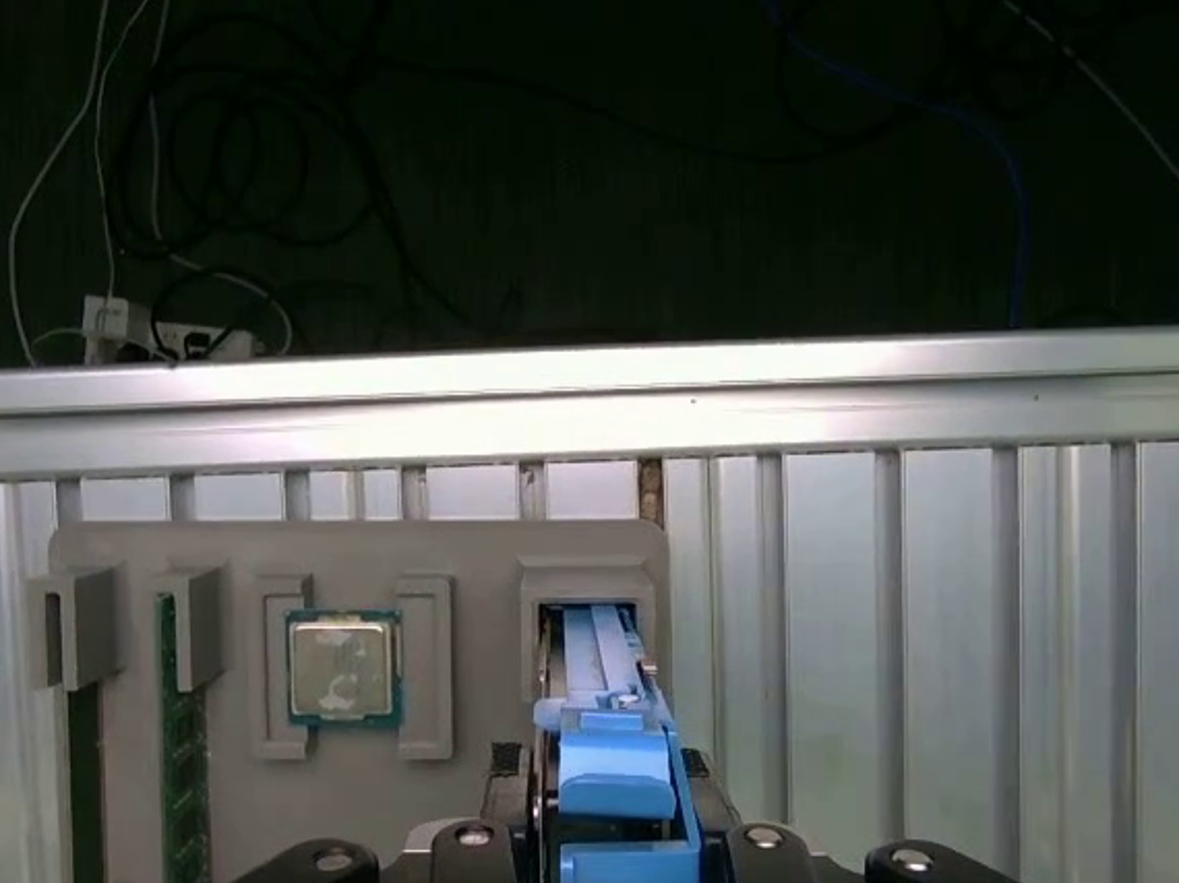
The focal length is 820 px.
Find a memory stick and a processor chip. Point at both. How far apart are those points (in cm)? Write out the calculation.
Memory stick: at (180, 745), depth ≈ 25.6 cm
Processor chip: at (342, 668), depth ≈ 26.0 cm
Offset in the image plane ≈ 5.6 cm
Depth offset = 26.0 − 25.6 = 0.4 cm
Distance = √(offset in the image plane² + depth offset²) = √(5.6² + 0.4²) = 5.6 cm
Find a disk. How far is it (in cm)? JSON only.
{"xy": [611, 786], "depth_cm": 12.7}
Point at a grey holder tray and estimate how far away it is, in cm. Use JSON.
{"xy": [456, 559], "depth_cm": 27.0}
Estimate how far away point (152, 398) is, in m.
0.276
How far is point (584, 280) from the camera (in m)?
1.098
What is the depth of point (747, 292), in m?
1.099
